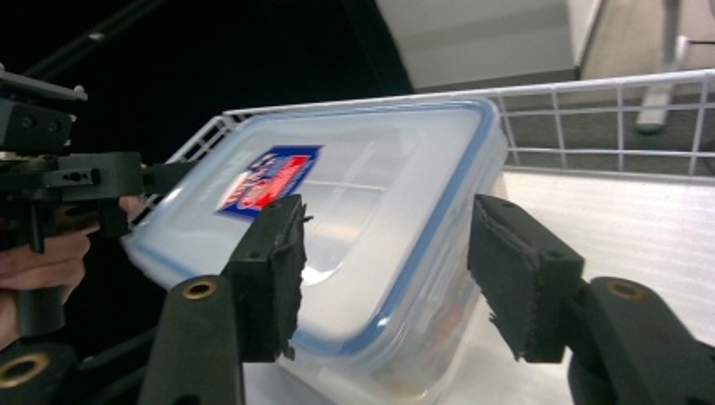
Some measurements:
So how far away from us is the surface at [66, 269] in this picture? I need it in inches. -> 9.5
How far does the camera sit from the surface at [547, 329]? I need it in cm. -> 7.1
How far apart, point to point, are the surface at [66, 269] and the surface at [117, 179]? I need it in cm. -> 9.9
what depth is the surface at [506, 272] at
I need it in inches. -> 3.1
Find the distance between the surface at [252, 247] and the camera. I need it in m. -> 0.075
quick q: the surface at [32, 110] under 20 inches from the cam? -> Yes.
